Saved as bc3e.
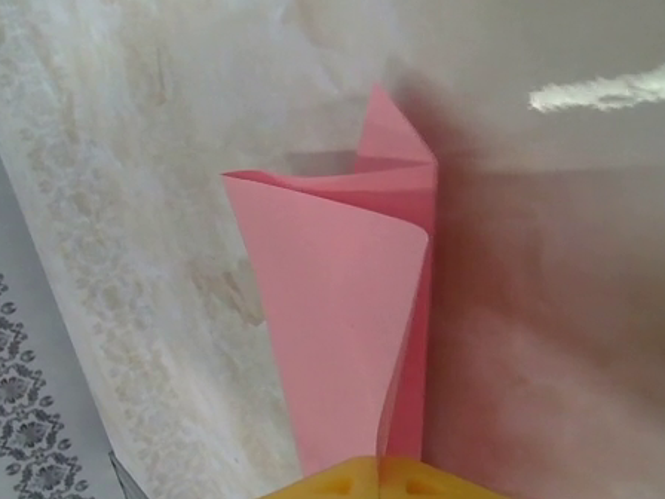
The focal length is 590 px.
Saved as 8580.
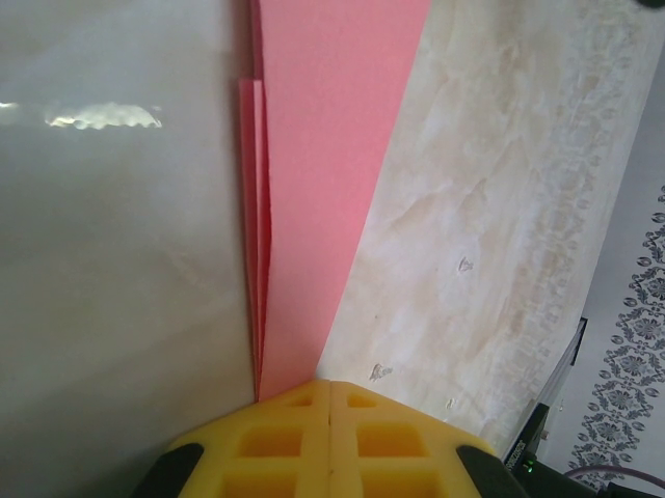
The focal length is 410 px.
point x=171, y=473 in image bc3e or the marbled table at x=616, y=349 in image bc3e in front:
the marbled table at x=616, y=349 in image bc3e
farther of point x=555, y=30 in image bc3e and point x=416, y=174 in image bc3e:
point x=416, y=174 in image bc3e
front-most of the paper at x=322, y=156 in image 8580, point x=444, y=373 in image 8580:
the paper at x=322, y=156 in image 8580
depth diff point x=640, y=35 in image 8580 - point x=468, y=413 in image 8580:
3.4 in
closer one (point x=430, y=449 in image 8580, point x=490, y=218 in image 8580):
point x=430, y=449 in image 8580
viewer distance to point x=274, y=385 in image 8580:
3.1 in
